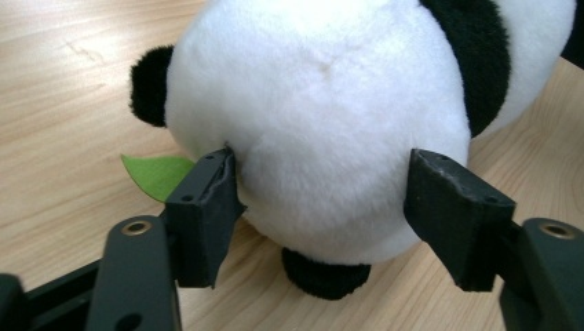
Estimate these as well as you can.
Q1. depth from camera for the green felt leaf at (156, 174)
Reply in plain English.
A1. Relative to the camera, the green felt leaf at (156, 174) sits at a depth of 165 millimetres.

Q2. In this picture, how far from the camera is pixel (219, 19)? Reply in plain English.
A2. The camera is separated from pixel (219, 19) by 98 millimetres.

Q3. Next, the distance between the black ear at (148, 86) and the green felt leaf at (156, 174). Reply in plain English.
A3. Between the black ear at (148, 86) and the green felt leaf at (156, 174), the distance is 62 millimetres.

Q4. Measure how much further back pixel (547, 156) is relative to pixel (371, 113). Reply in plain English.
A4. With pixel (371, 113) set to zero depth, pixel (547, 156) sits at 157 millimetres.

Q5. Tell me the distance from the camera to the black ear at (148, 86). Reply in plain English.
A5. Seen from the camera, the black ear at (148, 86) lies at a depth of 119 millimetres.

